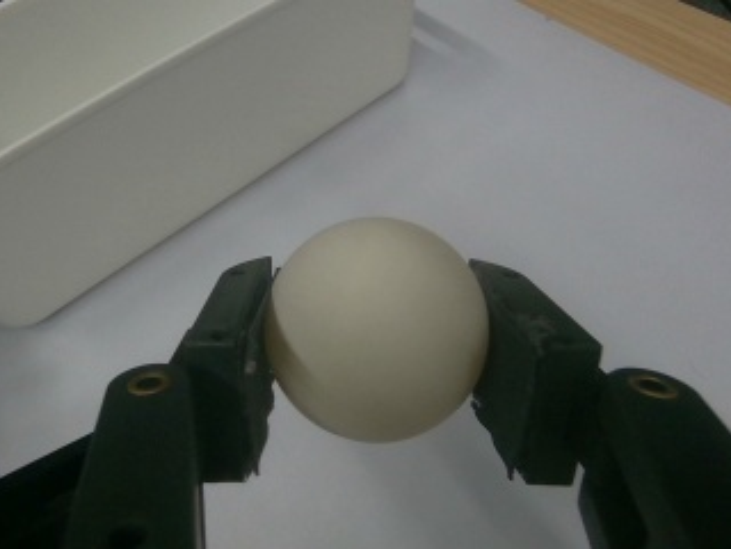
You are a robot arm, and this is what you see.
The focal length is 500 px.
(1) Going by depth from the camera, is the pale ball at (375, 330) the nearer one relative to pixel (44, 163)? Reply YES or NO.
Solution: YES
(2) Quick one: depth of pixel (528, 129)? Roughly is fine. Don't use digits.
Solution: two hundred eighty-six millimetres
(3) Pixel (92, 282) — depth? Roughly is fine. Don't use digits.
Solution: two hundred thirty-two millimetres
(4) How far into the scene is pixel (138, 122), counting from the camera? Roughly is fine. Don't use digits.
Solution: one hundred eighty-nine millimetres
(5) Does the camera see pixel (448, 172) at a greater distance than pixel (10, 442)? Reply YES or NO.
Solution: YES
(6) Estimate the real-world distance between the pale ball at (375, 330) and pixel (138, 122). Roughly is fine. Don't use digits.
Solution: one hundred sixty millimetres
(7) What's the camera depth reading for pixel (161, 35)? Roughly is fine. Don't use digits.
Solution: two hundred sixty-five millimetres
